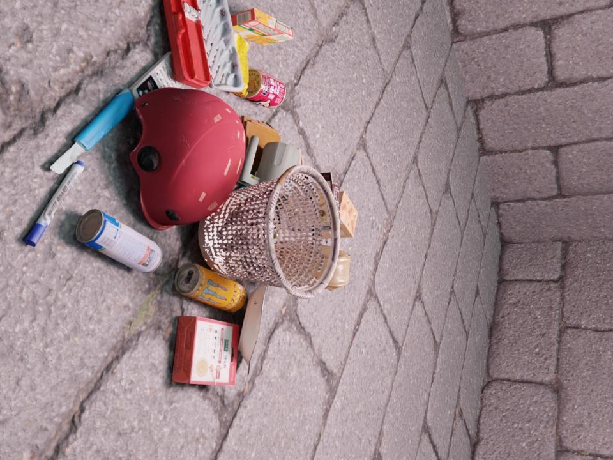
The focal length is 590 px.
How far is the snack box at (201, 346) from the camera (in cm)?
104.2
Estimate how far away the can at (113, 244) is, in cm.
87.8
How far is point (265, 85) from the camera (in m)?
1.201
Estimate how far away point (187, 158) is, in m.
0.892
